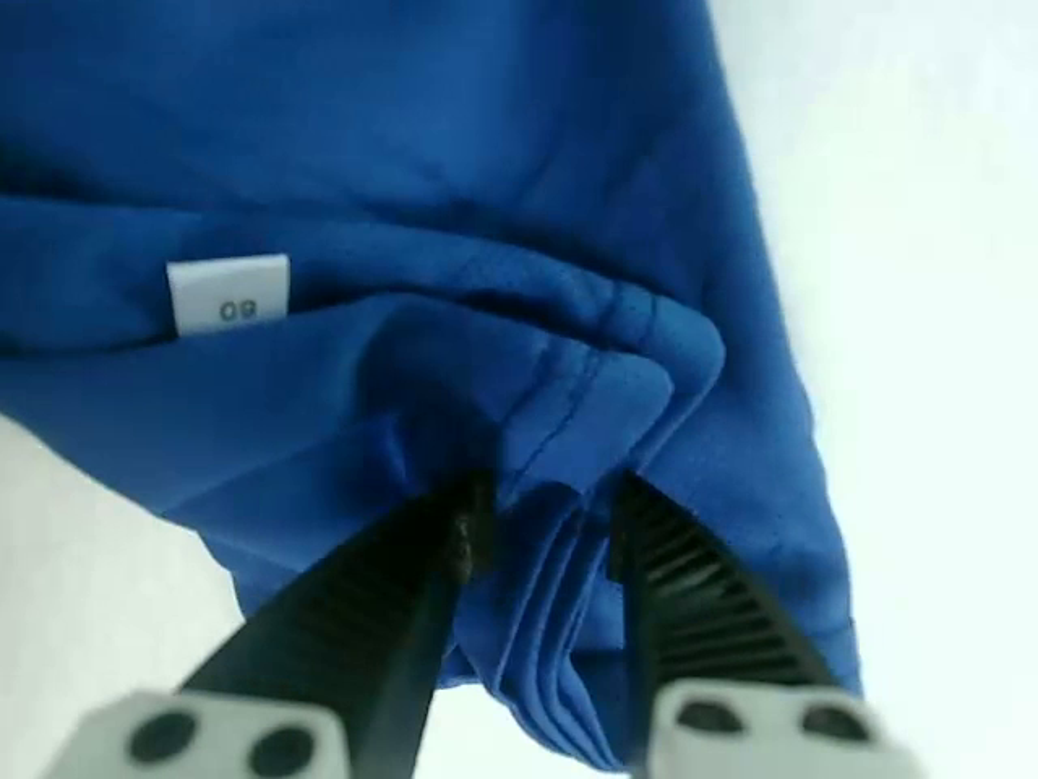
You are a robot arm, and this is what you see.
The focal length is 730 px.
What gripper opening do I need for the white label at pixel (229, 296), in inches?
0.5
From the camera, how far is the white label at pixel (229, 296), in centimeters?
12.7
